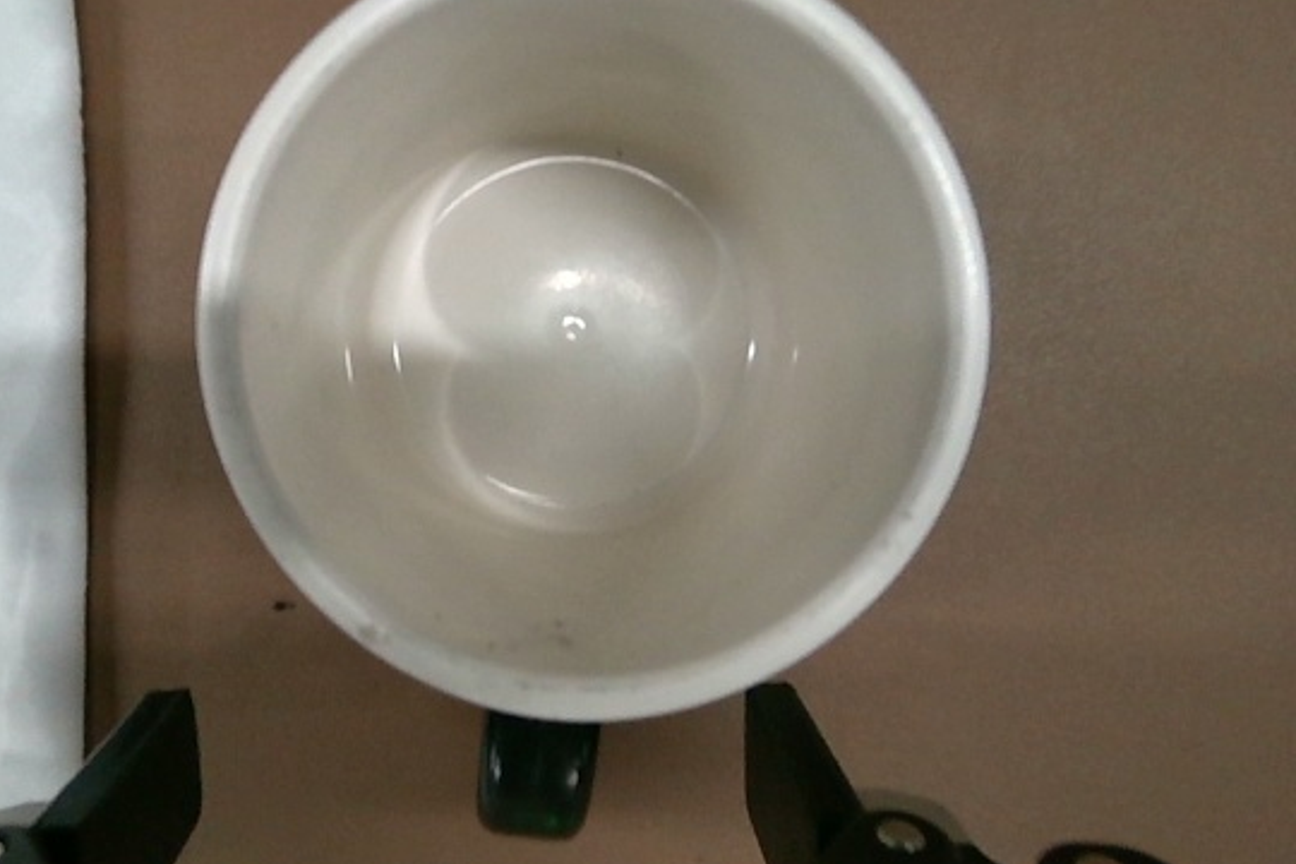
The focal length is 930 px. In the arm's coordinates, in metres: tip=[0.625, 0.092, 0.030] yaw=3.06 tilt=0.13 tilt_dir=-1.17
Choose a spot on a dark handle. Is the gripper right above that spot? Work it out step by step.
Dark handle: pixel (536, 764)
Where the gripper would land: (472, 704)
Error right in the image: about 0.013 m
Error up in the image: about 0.002 m
Image right, in the arm's axes = (cos(yaw), sin(yaw)) = (cos(3.06), sin(3.06)) = (-0.997, 0.082)
Image up, in the arm's axes = (-sin(yaw), cos(yaw)) = (-0.082, -0.997)
Move = error right * image right + error up * image up = 0.013 * (-0.997, 0.082) + 0.002 * (-0.082, -0.997) = (-0.013, -0.001) m
Goal = tip + move = (0.625, 0.092) + (-0.013, -0.001) = (0.612, 0.091) m
Length of the move = sqrt((-0.013)^2 + (-0.001)^2) = 0.013 m
Lined up (within 0.02 m)? 0.013 < 0.02, so yes
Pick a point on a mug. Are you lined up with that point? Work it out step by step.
Mug: pixel (594, 277)
Where the gripper would land: (472, 704)
Error right in the image: about 0.023 m
Error up in the image: about 0.077 m
Image right, in the arm's axes = (cos(yaw), sin(yaw)) = (cos(3.06), sin(3.06)) = (-0.997, 0.082)
Image up, in the arm's axes = (-sin(yaw), cos(yaw)) = (-0.082, -0.997)
Move = error right * image right + error up * image up = 0.023 * (-0.997, 0.082) + 0.077 * (-0.082, -0.997) = (-0.029, -0.075) m
Goal = tip + move = (0.625, 0.092) + (-0.029, -0.075) = (0.596, 0.017) m
Length of the move = sqrt((-0.029)^2 + (-0.075)^2) = 0.080 m
Lined up (within 0.02 m)? 0.080 >= 0.02, so no
